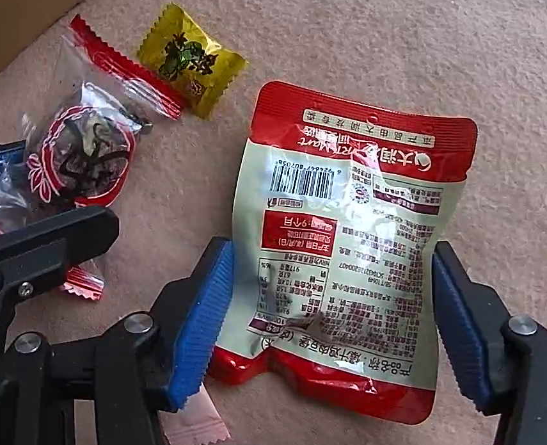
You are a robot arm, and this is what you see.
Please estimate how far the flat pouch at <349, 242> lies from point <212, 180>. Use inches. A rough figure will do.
Around 2 inches
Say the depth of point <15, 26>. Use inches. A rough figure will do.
Around 6 inches
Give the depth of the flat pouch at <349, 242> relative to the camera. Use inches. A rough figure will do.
Around 4 inches
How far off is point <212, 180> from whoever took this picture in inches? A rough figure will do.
Around 5 inches
